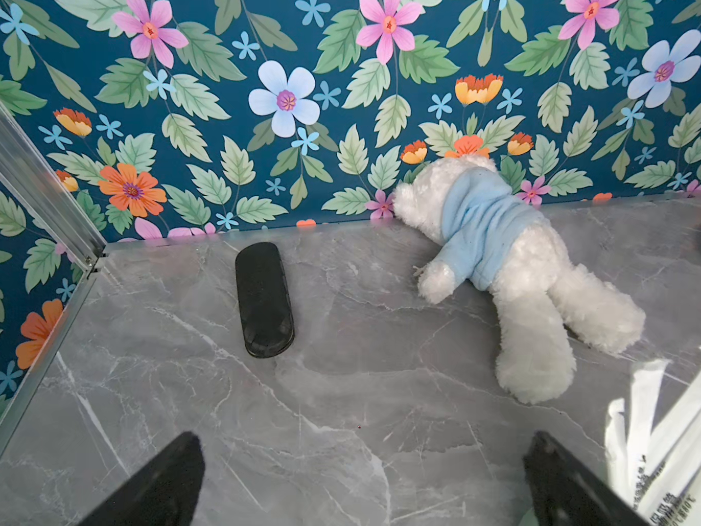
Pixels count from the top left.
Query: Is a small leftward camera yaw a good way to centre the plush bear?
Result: no
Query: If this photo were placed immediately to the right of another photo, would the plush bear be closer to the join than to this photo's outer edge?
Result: no
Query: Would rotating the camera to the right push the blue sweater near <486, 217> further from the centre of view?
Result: no
